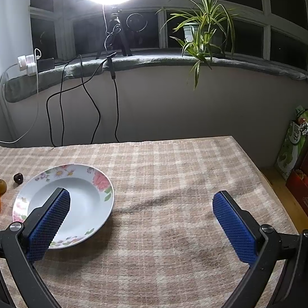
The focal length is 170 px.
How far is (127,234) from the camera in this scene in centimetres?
22.6

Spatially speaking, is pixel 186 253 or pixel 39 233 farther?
pixel 186 253

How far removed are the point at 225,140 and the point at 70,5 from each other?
1.324m

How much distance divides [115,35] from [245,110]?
500 millimetres

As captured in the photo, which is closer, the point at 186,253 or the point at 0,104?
the point at 186,253

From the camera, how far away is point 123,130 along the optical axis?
0.554 metres

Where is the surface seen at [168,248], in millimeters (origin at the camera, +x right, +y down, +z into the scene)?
(22, 126, 206)

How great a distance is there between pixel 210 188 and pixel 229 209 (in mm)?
216

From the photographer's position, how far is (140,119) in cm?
53.7

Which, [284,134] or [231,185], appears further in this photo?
[284,134]

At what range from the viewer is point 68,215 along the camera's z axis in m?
0.242

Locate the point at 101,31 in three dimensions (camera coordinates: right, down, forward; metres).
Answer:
(-0.365, -0.875, 0.968)

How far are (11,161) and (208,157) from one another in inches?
20.10

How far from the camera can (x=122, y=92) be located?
1.587ft

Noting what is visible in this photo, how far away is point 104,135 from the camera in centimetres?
56.3

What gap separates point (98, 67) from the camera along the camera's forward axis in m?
0.427

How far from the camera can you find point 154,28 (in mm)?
974
